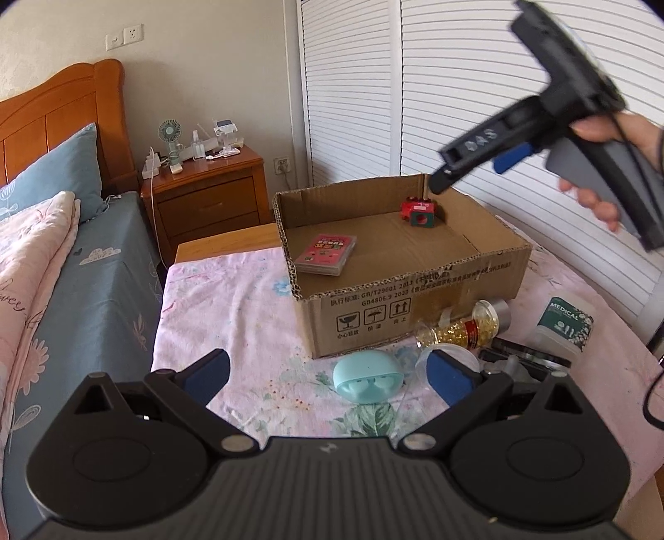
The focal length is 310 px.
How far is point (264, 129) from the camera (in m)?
1.261
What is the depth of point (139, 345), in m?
0.506
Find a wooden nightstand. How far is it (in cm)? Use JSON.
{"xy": [220, 195], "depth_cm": 100.2}
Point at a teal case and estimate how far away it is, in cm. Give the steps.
Location: (365, 377)
Opposite edges: (332, 380), (402, 373)
Size in the image = √((402 − 332)² + (380 − 373)²) = 70 px
Real size ≈ 5.2 cm
Depth = focal length × real size / size in the image = 310 × 5.2 / 70 = 23.0 cm
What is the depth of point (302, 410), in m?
0.208
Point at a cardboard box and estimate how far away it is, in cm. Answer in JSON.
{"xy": [360, 314], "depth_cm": 22.5}
